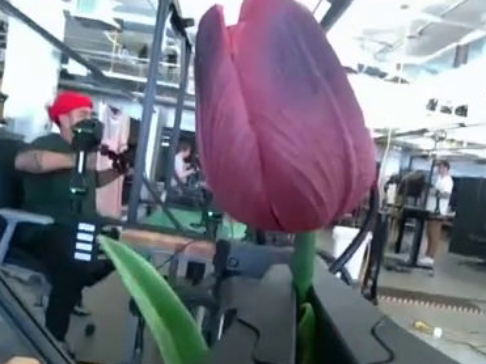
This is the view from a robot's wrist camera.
Is the left half of the image free of the red cap near (x=71, y=100)?
=> no
Trimming the image from the top edge downward, which of the green stem near (x=307, y=237) or the maroon tulip near (x=287, y=149) stays visible longer?
=> the green stem
With the camera looking straight north, which compass direction, east or west, leads from the red cap near (x=71, y=100) toward the green stem near (x=307, y=237)?
=> east
Suppose a haze effect is added that grows stronger toward the top of the picture; which of the green stem near (x=307, y=237) or the red cap near (x=71, y=100) looks hazier?
=> the red cap
Using a heat-style depth colormap where near is light and far is dark, would the green stem near (x=307, y=237) or the red cap near (x=71, y=100) be the darker patch? Answer the red cap near (x=71, y=100) or the green stem near (x=307, y=237).
=> the red cap
